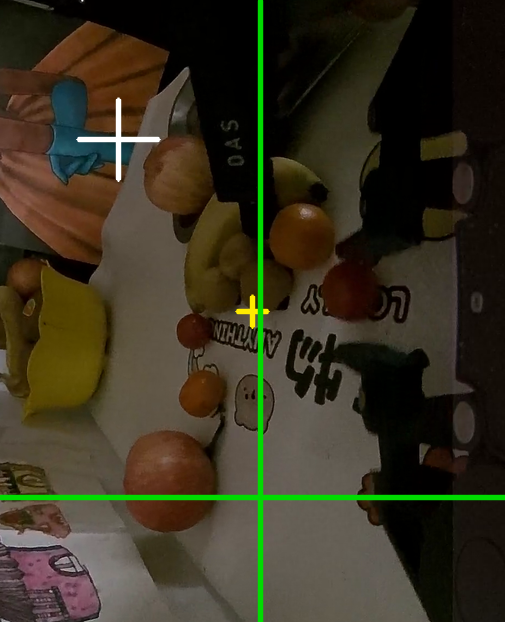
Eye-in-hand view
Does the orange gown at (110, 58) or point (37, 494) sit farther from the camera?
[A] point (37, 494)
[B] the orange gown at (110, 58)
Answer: B
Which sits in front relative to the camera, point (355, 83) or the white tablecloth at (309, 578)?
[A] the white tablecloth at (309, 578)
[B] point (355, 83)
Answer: A
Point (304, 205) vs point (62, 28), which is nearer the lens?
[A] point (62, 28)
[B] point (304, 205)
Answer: B
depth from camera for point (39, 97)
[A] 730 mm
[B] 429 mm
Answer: A
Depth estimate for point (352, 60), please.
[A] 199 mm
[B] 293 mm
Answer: A
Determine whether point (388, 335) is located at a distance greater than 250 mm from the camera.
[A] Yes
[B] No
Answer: B
